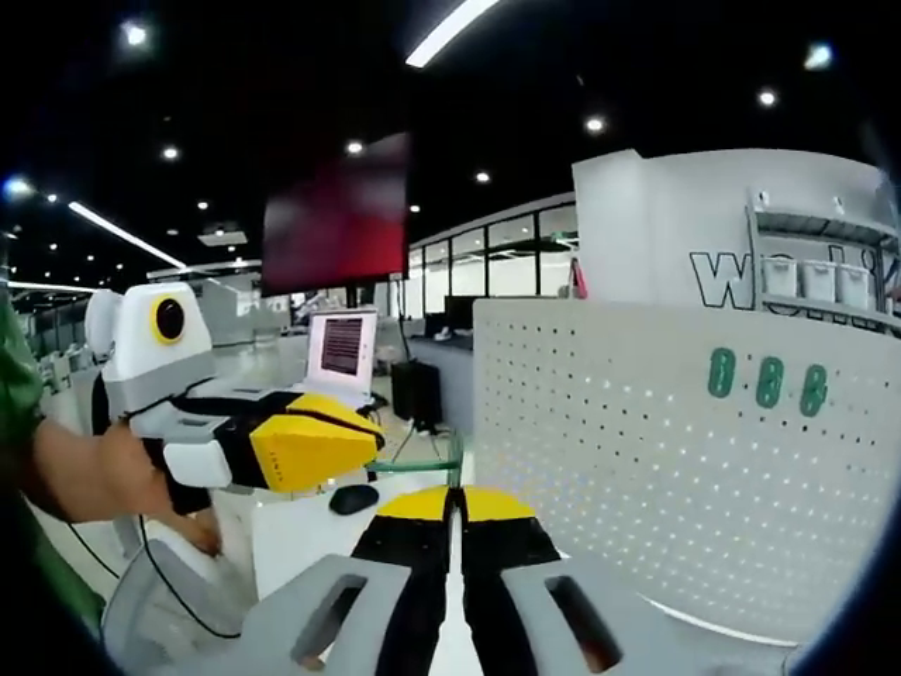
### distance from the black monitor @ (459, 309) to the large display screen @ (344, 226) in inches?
94.2

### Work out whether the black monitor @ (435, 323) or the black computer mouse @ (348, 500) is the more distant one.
black monitor

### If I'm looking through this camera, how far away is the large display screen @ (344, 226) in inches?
25.1

